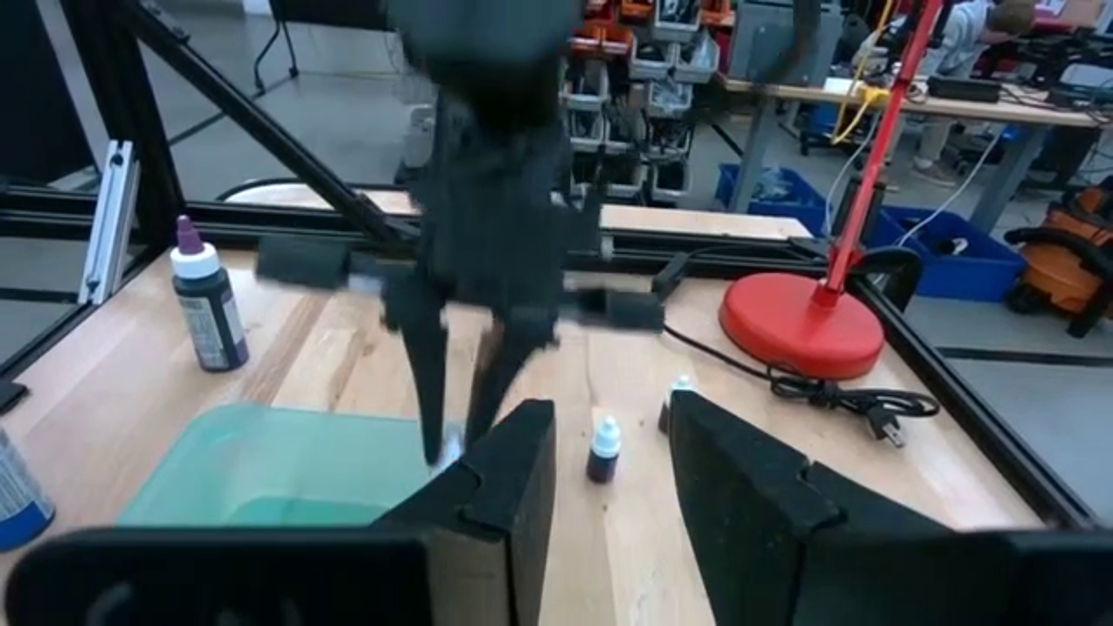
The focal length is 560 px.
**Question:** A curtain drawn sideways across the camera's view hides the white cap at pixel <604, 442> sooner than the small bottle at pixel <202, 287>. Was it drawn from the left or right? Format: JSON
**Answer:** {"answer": "right"}

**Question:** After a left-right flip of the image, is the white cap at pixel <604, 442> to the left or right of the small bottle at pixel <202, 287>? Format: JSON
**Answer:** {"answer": "left"}

